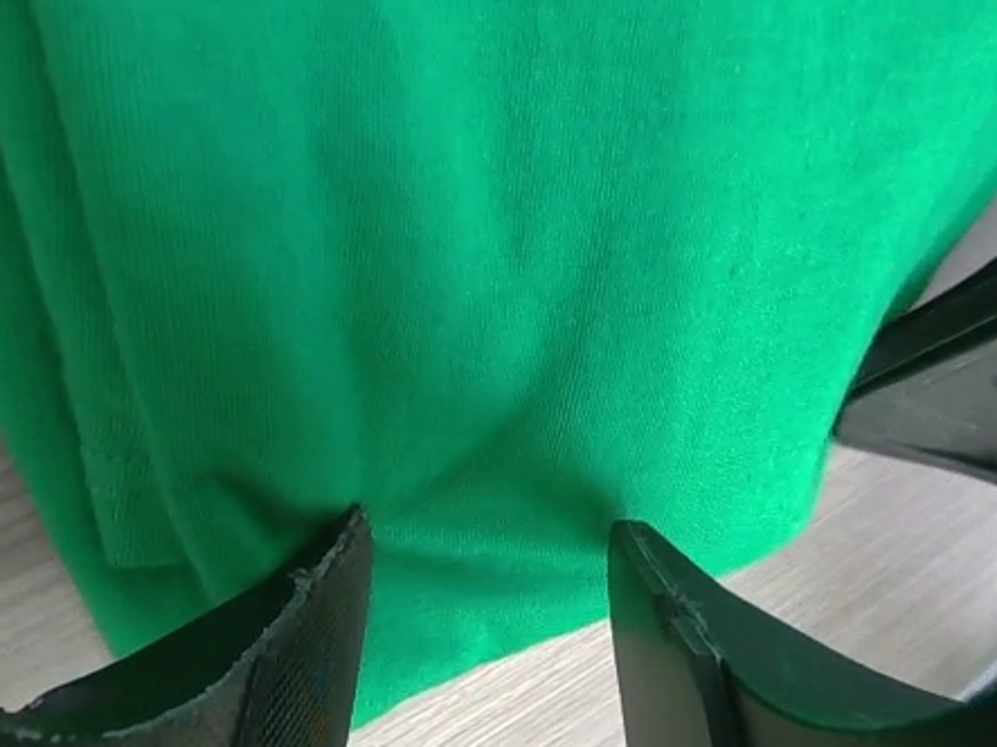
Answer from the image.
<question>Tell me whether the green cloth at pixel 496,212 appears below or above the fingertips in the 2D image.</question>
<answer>Above.</answer>
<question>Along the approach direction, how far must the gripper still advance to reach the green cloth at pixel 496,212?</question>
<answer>Approximately 28 mm.</answer>
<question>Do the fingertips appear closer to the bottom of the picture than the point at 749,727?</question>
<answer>No.</answer>
